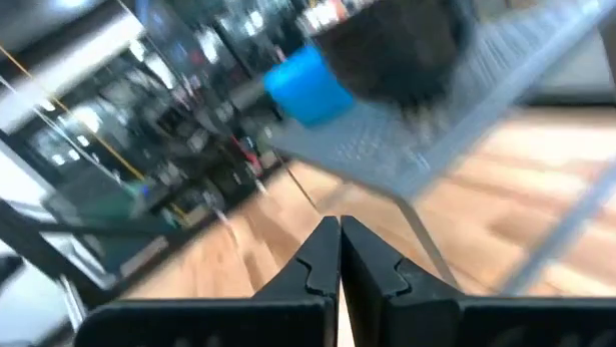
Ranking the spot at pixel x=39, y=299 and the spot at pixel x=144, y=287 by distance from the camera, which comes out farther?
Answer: the spot at pixel x=39, y=299
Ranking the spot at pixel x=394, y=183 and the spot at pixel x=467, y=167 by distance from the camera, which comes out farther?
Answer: the spot at pixel x=467, y=167
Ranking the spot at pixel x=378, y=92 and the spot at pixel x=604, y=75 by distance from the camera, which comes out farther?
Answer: the spot at pixel x=604, y=75
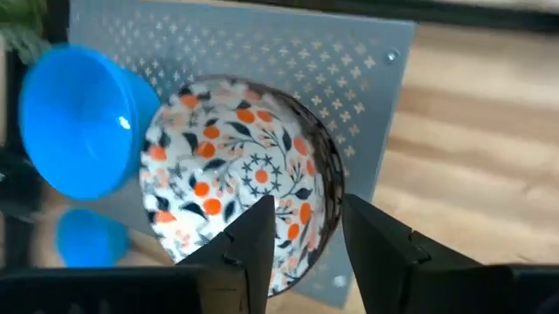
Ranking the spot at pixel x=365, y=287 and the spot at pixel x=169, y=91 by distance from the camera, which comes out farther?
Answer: the spot at pixel x=169, y=91
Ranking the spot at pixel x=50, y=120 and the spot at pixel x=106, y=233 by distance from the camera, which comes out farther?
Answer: the spot at pixel x=106, y=233
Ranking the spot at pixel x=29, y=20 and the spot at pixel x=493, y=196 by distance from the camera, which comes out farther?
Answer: the spot at pixel x=29, y=20
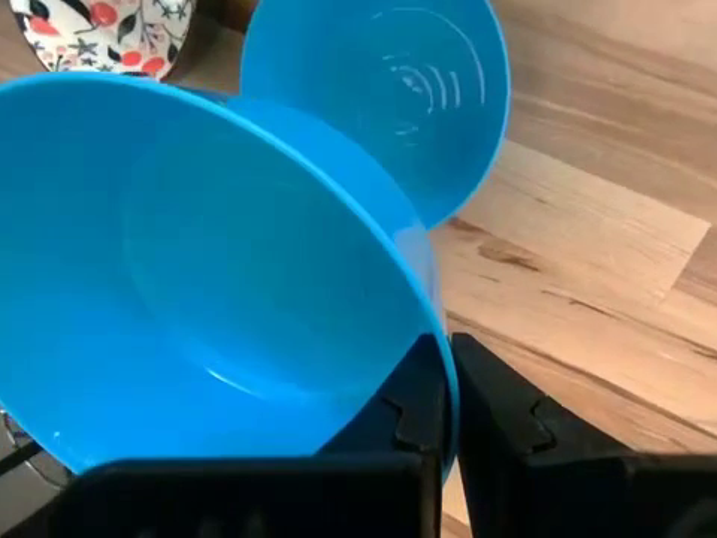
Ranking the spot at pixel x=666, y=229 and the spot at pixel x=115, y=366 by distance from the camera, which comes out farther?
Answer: the spot at pixel x=666, y=229
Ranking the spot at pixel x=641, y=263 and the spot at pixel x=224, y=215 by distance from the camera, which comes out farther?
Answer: the spot at pixel x=641, y=263
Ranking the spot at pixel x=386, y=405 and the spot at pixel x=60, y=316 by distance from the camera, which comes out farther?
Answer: the spot at pixel x=60, y=316
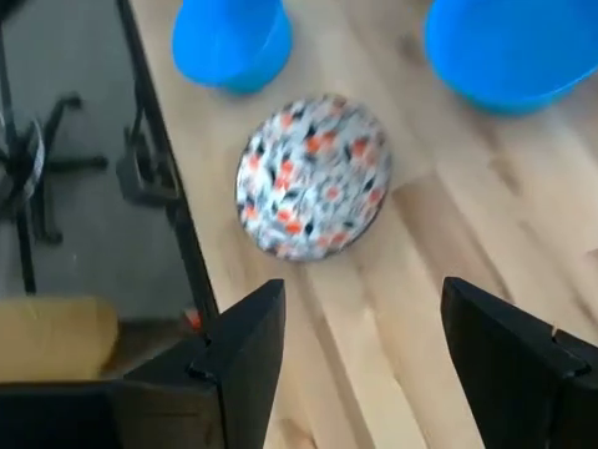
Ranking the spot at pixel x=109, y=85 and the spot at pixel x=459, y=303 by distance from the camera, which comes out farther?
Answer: the spot at pixel x=109, y=85
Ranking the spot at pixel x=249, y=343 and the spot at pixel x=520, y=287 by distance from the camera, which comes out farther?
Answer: the spot at pixel x=520, y=287
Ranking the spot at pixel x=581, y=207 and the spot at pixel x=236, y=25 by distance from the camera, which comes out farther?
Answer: the spot at pixel x=236, y=25
